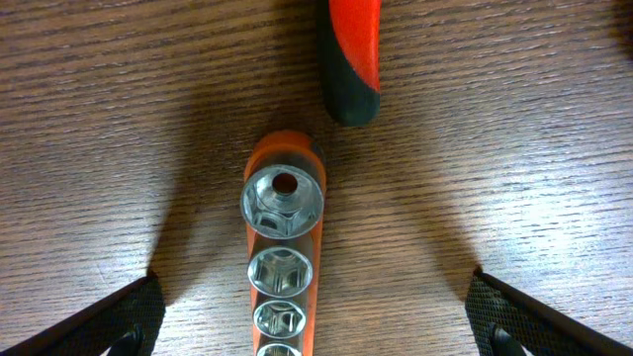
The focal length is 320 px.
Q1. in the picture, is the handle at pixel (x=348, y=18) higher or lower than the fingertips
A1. Higher

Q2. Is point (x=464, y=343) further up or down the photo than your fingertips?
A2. Down

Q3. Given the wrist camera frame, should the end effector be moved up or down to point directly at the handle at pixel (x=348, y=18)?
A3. Up

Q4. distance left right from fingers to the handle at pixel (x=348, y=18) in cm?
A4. Right: 0.7cm

